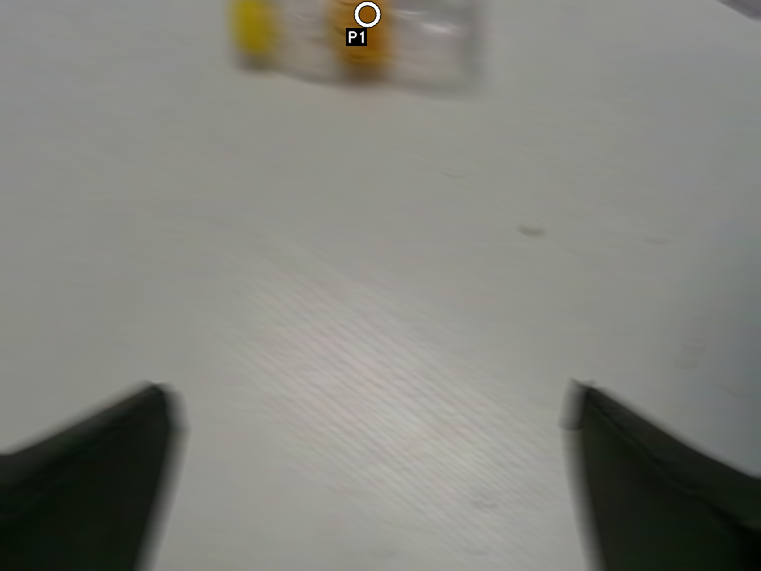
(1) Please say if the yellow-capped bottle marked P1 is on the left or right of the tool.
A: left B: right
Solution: A
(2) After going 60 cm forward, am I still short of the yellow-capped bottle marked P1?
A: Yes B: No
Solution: B
